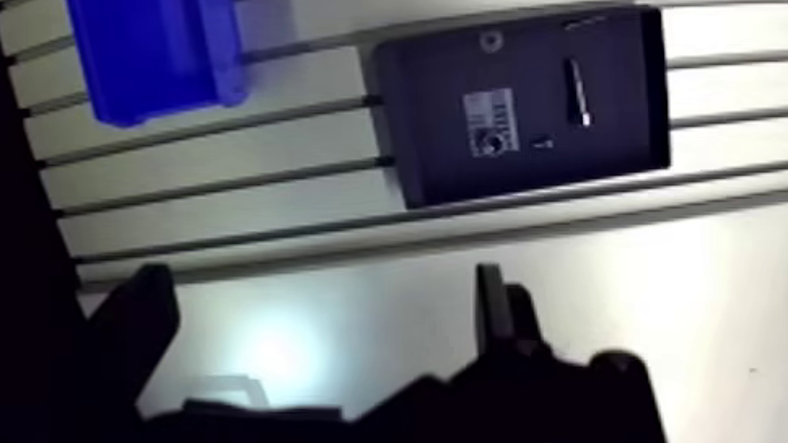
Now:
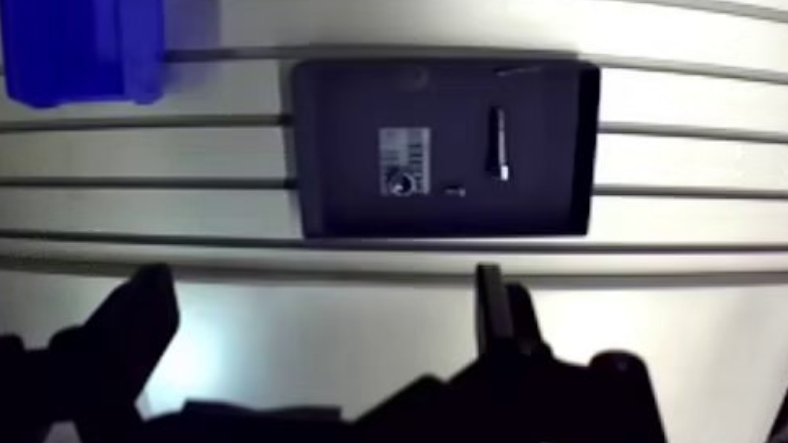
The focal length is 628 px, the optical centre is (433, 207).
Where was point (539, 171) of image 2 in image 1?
[618, 114]
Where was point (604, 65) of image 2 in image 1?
[663, 7]
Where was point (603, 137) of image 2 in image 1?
[671, 74]
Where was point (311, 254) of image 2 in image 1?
[415, 225]
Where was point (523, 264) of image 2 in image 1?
[613, 204]
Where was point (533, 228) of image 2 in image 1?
[619, 169]
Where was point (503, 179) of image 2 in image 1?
[586, 126]
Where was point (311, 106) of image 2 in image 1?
[397, 84]
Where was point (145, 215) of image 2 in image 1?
[243, 215]
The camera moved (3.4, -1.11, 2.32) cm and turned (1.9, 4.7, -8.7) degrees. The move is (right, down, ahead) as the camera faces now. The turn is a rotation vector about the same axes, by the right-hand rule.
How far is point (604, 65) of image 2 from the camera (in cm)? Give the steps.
Match in image 1: (663, 7)
Lens distortion: too large to triangulate
Depth: about 43.9 cm
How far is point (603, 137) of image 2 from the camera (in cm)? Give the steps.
Match in image 1: (671, 74)
Lens distortion: too large to triangulate
Depth: about 45.5 cm
